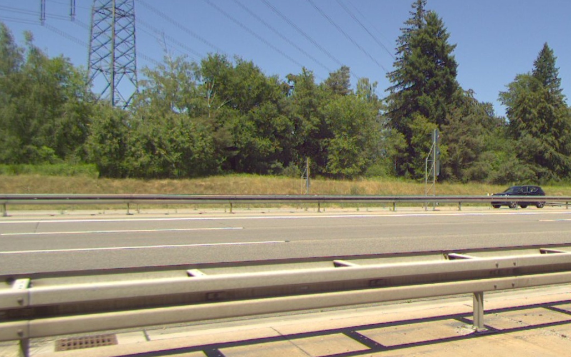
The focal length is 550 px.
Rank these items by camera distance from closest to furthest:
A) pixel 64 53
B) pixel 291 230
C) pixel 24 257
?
pixel 24 257 < pixel 291 230 < pixel 64 53

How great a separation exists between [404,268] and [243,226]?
1096cm

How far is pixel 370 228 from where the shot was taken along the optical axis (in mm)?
15039

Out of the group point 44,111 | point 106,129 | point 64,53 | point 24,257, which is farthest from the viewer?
point 64,53

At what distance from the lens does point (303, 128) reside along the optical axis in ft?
222

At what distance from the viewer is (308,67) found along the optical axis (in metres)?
70.8

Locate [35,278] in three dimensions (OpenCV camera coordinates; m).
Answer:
(-3.36, 1.33, 8.11)

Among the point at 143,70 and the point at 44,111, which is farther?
the point at 143,70

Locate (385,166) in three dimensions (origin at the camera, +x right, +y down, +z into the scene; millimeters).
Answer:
(14413, -1561, 76667)

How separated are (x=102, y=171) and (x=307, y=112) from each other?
2493 cm

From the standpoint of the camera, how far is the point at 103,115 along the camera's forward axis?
179ft

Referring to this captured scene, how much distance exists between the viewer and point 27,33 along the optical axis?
61.1 meters

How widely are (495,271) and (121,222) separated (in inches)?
519

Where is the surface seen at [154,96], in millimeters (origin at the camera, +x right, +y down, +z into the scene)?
(-14330, -8874, 64360)

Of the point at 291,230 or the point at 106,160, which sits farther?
the point at 106,160

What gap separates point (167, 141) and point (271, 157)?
15123 millimetres

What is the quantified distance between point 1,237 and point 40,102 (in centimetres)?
5389

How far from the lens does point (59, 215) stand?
737 inches

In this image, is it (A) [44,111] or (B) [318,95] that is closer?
(A) [44,111]

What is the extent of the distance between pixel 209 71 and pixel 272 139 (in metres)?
11.4

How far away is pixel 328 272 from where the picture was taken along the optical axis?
4275mm

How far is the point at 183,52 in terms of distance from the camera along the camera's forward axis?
66.8 m

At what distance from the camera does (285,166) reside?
69321mm
